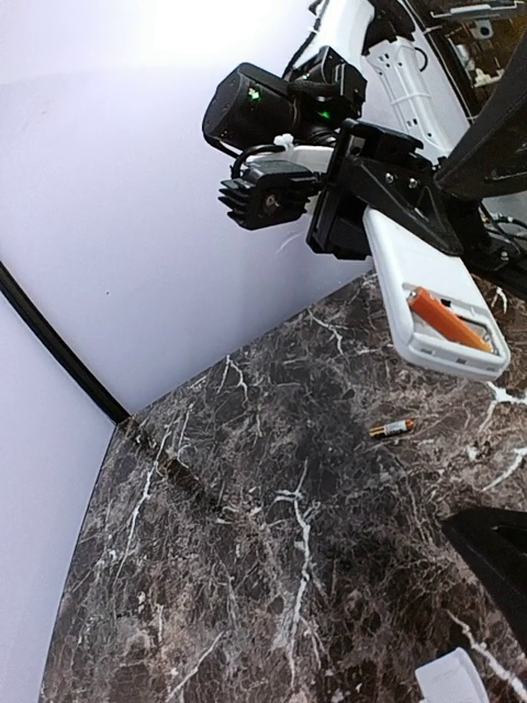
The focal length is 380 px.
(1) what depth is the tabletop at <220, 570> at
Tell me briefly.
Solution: 32.5 cm from the camera.
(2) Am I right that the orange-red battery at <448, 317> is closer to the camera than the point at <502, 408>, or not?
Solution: yes
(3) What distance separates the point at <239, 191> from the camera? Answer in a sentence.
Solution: The depth is 18.5 cm.
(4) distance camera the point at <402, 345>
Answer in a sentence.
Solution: I'd estimate 13.8 cm.
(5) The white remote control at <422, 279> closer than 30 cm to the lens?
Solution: yes
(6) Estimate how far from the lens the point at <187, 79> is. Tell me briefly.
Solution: Approximately 54.2 cm.
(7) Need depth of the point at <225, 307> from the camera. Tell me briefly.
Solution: 75.7 cm, roughly.
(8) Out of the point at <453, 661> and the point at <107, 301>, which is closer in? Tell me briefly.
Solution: Going with the point at <453, 661>.
